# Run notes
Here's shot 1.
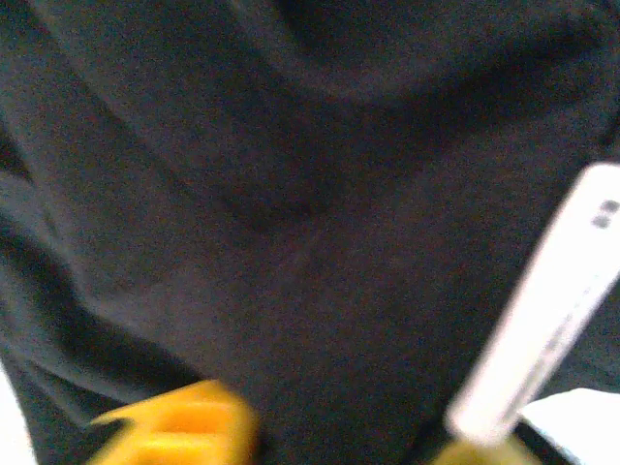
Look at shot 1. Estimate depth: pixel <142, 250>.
approx. 90 mm
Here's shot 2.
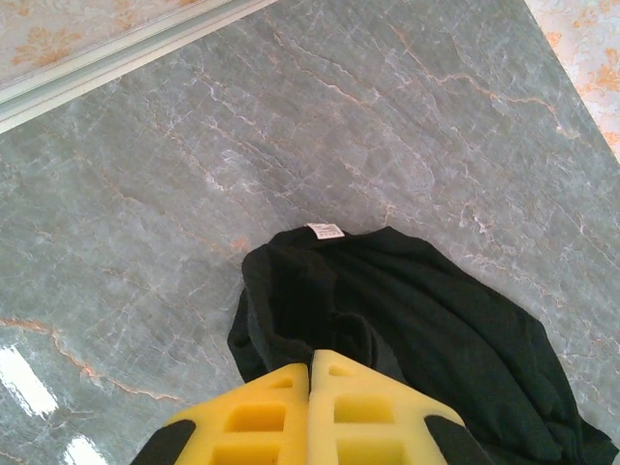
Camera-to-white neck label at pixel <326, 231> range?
approx. 324 mm
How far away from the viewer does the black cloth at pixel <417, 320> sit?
approx. 330 mm
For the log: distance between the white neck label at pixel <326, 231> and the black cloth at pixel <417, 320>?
approx. 111 mm
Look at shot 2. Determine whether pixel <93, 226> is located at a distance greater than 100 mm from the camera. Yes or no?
yes
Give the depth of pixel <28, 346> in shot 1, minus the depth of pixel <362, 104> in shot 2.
-250 mm
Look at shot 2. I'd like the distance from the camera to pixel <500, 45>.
approx. 422 mm
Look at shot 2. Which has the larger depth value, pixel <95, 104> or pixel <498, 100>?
pixel <498, 100>
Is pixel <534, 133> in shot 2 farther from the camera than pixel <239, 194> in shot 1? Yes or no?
yes
